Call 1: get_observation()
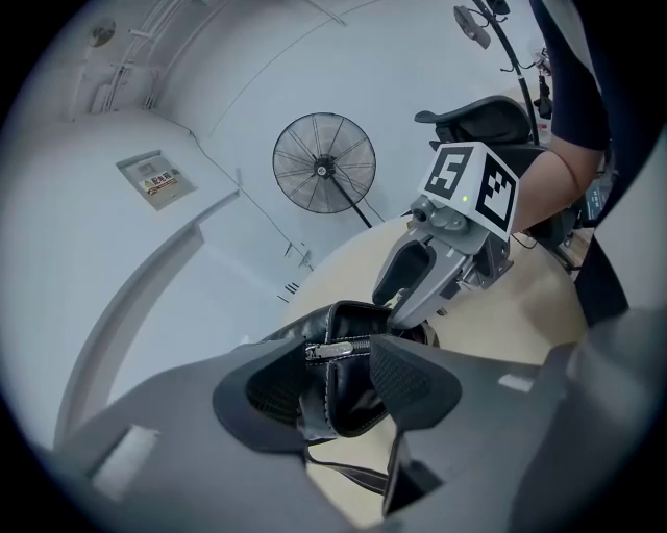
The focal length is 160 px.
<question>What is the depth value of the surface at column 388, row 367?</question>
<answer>about 0.07 meters</answer>
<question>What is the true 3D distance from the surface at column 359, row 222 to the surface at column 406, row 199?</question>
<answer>about 0.54 meters</answer>
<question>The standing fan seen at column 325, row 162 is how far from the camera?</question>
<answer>about 1.04 meters</answer>
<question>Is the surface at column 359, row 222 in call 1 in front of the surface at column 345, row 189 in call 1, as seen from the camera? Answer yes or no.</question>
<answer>no</answer>
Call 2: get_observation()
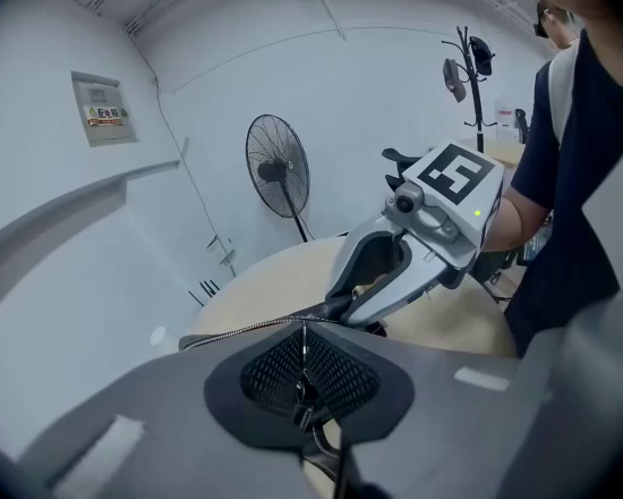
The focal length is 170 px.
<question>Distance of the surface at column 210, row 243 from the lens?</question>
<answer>about 1.35 meters</answer>
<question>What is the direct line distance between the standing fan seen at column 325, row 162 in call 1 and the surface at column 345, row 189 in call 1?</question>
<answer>about 0.27 meters</answer>
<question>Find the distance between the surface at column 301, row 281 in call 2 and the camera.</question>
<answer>about 0.58 meters</answer>
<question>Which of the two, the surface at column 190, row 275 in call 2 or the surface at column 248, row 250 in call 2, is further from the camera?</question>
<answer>the surface at column 248, row 250 in call 2</answer>
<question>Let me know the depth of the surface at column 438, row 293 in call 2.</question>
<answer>about 0.38 meters</answer>
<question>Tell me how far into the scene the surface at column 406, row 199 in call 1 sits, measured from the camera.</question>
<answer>about 1.44 meters</answer>
